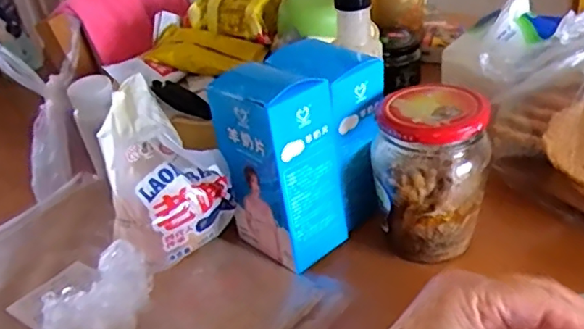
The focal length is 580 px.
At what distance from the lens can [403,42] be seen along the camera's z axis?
69.9 centimetres

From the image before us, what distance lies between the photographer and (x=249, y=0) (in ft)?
2.16

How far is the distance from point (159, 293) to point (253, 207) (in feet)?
0.34

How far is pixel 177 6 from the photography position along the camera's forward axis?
2.698 ft

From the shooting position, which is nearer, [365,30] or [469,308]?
[469,308]

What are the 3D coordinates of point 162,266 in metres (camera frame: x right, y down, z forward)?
(-0.107, 0.084, 0.479)

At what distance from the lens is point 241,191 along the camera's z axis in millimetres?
495

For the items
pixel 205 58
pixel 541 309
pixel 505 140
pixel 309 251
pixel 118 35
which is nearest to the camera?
pixel 541 309

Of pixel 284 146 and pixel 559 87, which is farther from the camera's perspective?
pixel 559 87

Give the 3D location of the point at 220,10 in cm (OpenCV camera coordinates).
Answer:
(-8.0, -17.4, 65.1)

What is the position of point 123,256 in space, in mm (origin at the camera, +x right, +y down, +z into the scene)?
(-123, 68, 422)

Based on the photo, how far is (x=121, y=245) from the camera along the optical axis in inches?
16.76

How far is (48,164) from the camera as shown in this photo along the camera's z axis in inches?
29.43

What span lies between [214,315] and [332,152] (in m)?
0.16

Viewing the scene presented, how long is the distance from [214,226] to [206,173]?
52 mm

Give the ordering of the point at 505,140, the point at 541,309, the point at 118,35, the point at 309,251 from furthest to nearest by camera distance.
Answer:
1. the point at 118,35
2. the point at 505,140
3. the point at 309,251
4. the point at 541,309

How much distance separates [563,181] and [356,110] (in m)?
0.21

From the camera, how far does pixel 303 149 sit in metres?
0.44

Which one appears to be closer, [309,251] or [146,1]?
[309,251]

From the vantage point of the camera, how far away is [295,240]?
46.5 centimetres

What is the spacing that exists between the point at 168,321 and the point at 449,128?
10.01 inches

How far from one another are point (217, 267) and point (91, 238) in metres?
0.12

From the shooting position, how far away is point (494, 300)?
0.818ft
